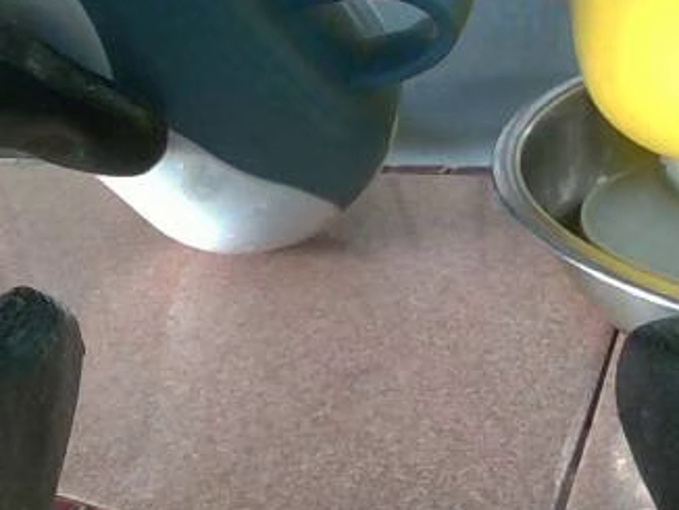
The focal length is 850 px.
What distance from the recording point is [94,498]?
0.501ft

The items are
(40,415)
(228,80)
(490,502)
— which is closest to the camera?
(40,415)

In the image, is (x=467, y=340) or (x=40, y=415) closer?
(x=40, y=415)

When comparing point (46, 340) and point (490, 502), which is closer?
point (46, 340)

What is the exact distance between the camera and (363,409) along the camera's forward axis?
6.40 inches

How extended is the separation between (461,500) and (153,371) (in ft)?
0.258

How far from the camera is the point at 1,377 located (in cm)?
7.3

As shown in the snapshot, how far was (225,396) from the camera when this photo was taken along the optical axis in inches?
6.79

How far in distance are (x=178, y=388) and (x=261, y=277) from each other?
4.4 cm

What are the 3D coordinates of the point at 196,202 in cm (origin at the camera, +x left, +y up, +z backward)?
(3.2, 1.1, -18.6)

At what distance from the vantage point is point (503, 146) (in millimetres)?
188

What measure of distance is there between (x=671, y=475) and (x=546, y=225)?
71 millimetres

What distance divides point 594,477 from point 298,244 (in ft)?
0.358

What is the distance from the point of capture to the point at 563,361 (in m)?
0.166

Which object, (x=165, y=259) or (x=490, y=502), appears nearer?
(x=490, y=502)

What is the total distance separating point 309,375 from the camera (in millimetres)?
174

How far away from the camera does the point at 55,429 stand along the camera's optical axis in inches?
3.47

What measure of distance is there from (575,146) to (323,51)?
0.071 metres

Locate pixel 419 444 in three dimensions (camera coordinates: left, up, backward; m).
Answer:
(-0.014, -0.034, -0.151)

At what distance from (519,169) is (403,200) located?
0.213 ft

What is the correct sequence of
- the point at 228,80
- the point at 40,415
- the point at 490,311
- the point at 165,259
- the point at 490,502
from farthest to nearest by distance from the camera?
the point at 165,259 → the point at 490,311 → the point at 228,80 → the point at 490,502 → the point at 40,415

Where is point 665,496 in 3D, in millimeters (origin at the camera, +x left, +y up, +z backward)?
(-35, -26, -92)

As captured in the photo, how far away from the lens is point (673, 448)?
0.089 metres
